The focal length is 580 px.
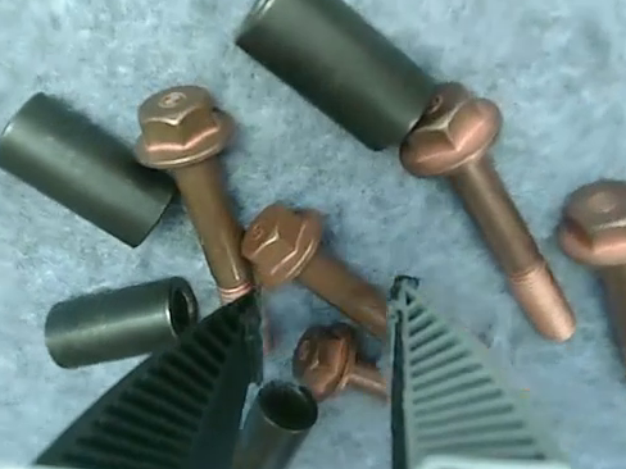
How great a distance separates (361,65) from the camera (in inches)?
3.94

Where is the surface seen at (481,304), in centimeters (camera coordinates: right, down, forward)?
(4.2, 1.7, 14.7)

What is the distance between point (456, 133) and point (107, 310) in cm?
8.9

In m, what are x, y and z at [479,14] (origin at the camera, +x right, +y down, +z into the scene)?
(0.031, -0.041, 0.110)

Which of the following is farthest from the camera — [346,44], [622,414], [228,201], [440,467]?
[622,414]

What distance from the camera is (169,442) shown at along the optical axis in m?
0.09

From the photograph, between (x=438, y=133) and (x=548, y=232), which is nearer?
(x=438, y=133)

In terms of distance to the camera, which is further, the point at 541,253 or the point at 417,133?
the point at 541,253

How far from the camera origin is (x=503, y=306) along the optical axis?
0.483ft

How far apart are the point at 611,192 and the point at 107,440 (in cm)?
10.6

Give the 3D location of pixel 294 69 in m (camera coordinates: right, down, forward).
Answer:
(-0.003, -0.029, 0.101)

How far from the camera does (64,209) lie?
0.13 meters

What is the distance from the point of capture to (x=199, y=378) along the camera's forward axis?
0.337 feet

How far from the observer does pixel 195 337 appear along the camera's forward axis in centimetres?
11.1

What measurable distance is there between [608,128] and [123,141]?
0.10 metres

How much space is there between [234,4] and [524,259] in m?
0.08

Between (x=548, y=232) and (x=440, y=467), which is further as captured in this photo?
(x=548, y=232)

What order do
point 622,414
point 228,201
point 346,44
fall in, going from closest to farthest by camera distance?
point 346,44 → point 228,201 → point 622,414

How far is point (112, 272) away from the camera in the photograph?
14.4 centimetres

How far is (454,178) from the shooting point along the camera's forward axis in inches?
4.61

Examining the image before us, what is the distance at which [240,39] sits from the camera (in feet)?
0.33

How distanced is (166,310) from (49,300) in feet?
0.12

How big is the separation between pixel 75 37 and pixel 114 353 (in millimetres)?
73
